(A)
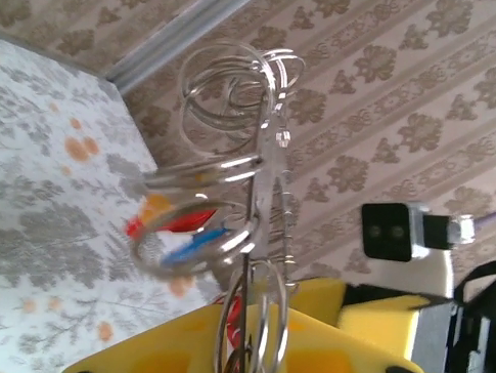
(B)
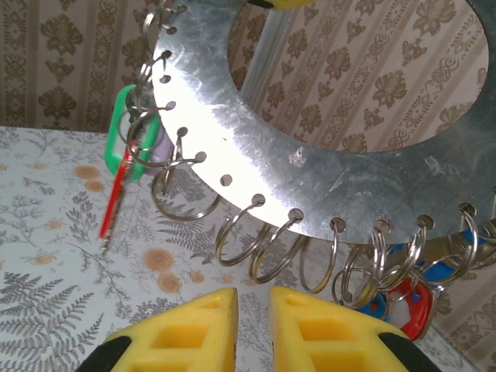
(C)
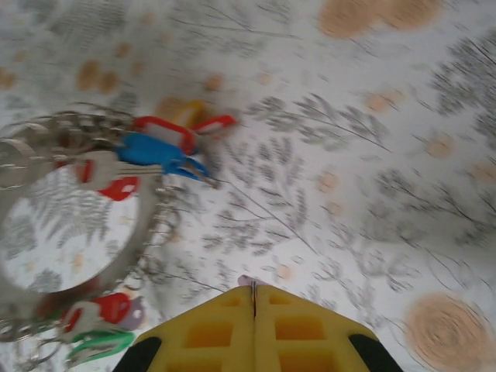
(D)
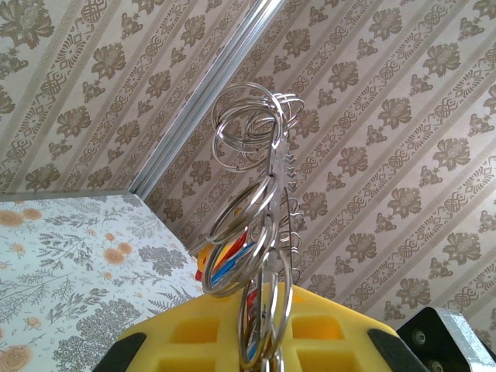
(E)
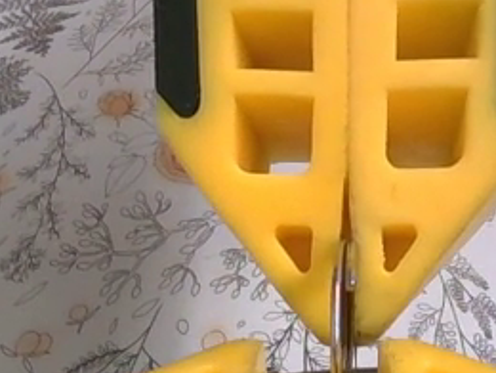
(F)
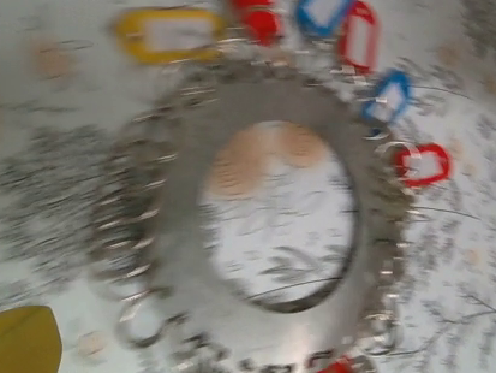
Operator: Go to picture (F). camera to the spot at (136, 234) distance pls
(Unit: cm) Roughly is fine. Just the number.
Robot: 18
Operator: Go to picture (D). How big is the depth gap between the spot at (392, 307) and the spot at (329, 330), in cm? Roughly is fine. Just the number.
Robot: 59
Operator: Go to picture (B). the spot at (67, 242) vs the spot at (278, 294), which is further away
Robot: spot at (67, 242)
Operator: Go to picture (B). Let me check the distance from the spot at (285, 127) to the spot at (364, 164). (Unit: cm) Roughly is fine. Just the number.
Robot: 73
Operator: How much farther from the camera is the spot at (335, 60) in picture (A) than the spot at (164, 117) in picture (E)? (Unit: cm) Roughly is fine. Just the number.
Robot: 61
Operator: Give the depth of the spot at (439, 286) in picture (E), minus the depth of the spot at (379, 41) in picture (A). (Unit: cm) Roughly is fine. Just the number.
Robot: -41
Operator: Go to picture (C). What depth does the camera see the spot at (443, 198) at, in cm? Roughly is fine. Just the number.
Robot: 17
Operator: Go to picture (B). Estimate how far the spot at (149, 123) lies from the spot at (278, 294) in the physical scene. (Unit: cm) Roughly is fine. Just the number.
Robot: 7
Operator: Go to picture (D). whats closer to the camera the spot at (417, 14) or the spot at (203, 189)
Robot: spot at (417, 14)
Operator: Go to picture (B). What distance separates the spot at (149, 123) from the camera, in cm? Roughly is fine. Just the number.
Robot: 11
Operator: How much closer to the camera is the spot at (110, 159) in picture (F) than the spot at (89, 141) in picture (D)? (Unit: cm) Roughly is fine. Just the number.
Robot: 45
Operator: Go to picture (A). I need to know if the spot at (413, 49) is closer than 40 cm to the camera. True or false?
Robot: false
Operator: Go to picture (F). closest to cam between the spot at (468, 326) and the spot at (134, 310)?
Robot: spot at (134, 310)
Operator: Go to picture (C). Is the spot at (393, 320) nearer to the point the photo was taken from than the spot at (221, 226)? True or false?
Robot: true
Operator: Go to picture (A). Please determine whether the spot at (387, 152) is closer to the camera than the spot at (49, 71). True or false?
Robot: false
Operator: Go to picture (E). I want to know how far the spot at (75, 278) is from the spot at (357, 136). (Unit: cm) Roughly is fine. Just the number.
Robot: 23
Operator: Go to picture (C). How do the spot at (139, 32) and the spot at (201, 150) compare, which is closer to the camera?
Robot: spot at (201, 150)
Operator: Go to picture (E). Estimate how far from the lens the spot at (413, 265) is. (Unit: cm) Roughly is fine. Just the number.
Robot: 9
